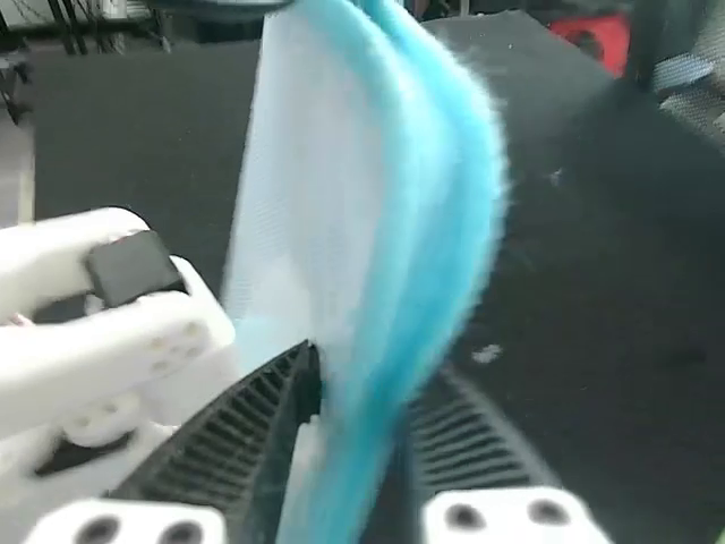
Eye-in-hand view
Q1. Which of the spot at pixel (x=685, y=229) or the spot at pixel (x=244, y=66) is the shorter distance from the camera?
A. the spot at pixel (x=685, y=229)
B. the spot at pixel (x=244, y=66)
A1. A

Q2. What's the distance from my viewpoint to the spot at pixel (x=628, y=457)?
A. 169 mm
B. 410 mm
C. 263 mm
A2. C

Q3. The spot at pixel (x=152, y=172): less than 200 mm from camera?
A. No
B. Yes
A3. A

